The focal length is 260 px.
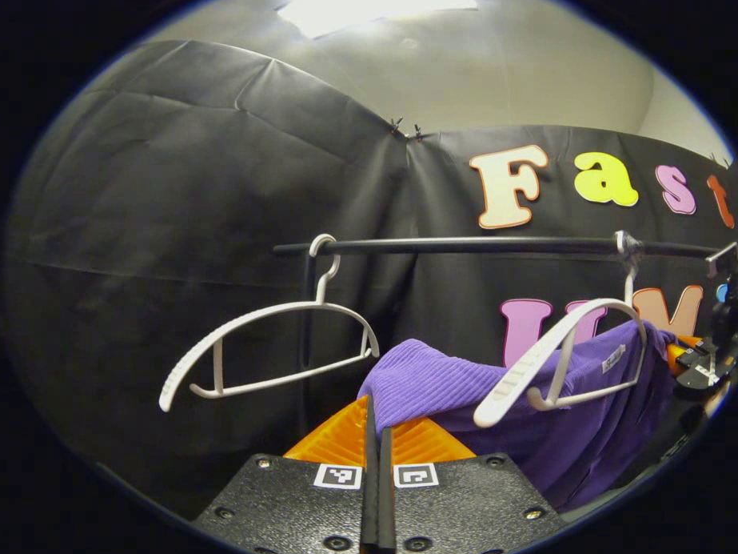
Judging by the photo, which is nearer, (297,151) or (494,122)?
(297,151)

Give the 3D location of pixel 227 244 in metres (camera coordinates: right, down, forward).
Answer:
(-0.241, -0.062, 0.385)

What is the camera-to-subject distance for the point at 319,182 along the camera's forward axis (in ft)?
1.913

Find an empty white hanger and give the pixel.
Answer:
(267, 345)

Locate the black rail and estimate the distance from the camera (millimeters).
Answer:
(476,246), 240 millimeters

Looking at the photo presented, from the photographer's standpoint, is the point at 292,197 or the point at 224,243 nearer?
the point at 224,243

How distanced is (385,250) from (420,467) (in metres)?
0.243

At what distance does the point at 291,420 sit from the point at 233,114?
747 mm

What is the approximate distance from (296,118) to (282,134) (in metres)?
0.088

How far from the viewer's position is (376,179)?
0.804 m

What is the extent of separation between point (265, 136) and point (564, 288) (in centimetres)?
87.5

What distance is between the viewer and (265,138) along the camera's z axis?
44.5cm

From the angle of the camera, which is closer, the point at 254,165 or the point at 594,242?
the point at 594,242

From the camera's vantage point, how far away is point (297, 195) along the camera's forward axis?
0.522 meters

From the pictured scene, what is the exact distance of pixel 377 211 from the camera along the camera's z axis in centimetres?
78.5

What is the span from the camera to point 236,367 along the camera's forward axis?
394mm

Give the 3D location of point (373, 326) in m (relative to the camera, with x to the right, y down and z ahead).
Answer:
(0.013, 0.159, 0.716)

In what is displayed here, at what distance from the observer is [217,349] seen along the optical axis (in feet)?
0.542

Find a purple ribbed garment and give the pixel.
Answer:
[444,382]

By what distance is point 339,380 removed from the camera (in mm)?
618
